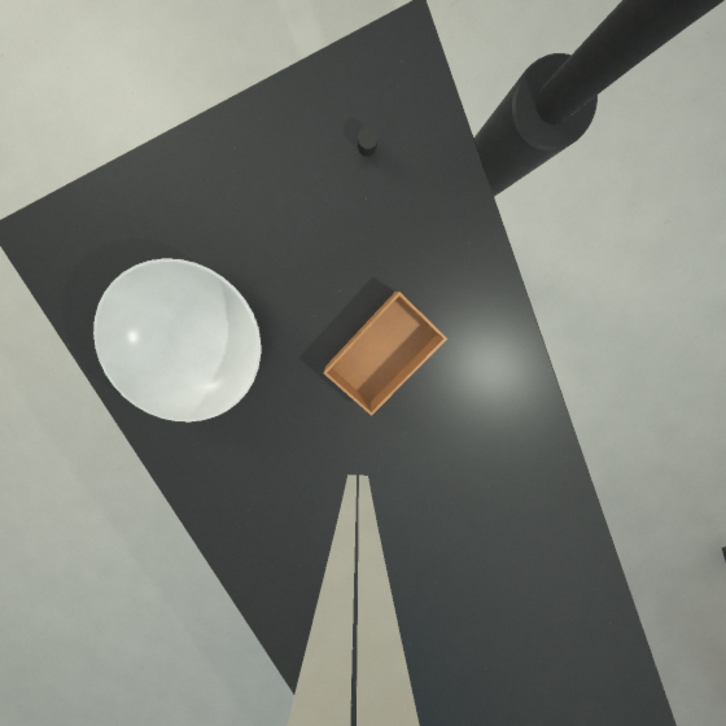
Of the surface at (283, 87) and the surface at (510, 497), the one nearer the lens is the surface at (283, 87).
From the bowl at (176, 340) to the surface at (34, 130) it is 1073 mm.
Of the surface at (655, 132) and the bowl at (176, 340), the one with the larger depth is the surface at (655, 132).
